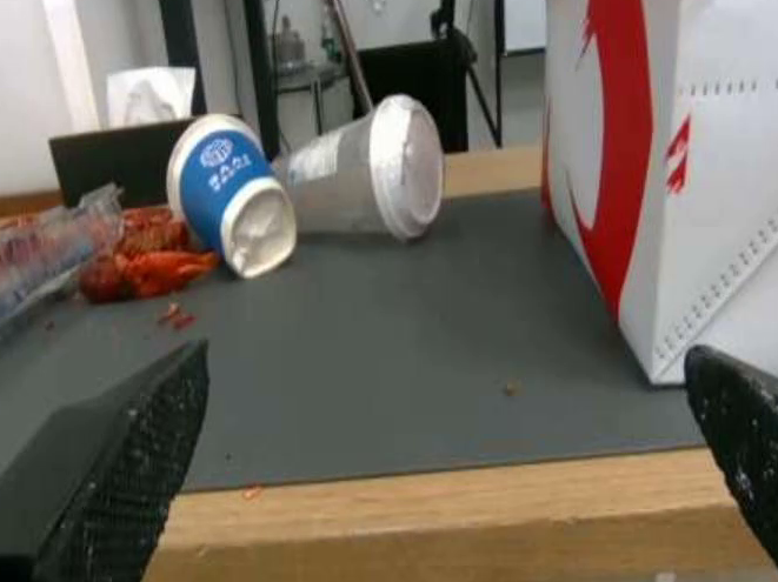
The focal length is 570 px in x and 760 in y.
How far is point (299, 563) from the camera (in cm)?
18.7
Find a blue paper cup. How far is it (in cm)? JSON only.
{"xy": [230, 196], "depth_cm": 44.5}
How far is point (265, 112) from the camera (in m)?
1.471
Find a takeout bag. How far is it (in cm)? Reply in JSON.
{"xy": [770, 131], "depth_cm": 20.8}
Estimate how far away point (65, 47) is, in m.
0.785
